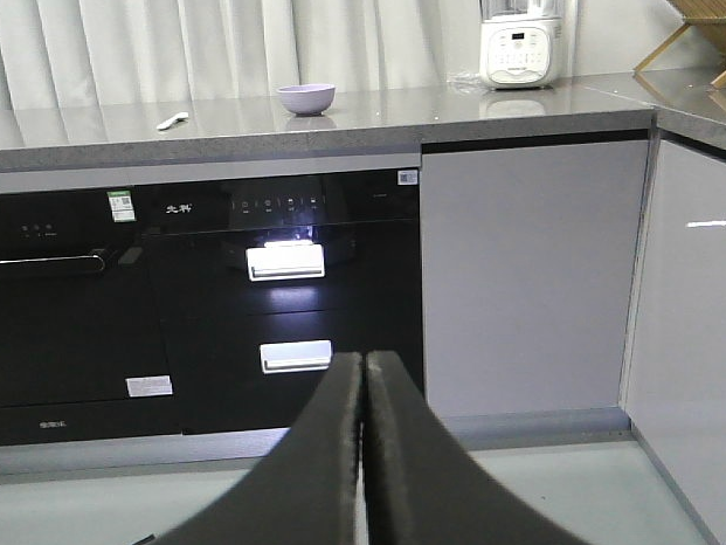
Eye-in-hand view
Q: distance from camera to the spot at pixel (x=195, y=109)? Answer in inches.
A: 60.0 in.
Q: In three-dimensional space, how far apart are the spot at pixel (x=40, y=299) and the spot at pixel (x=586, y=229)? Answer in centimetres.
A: 116.9 cm.
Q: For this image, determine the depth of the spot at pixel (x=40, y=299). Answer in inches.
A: 50.5 in.
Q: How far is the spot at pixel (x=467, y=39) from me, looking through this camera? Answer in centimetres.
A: 168.9 cm.
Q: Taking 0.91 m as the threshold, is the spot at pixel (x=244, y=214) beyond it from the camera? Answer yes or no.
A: Yes.
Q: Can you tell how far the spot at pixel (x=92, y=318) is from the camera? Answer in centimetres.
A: 130.7 cm.
